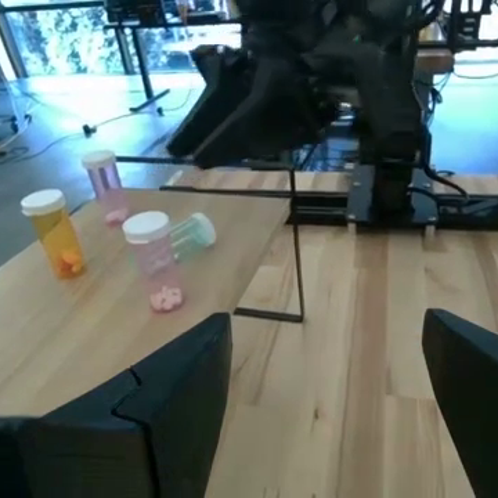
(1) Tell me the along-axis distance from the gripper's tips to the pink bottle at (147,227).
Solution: About 155 millimeters along the axis.
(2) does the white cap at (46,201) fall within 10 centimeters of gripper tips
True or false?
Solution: False
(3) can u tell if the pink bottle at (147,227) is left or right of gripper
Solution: Going by the photo, left.
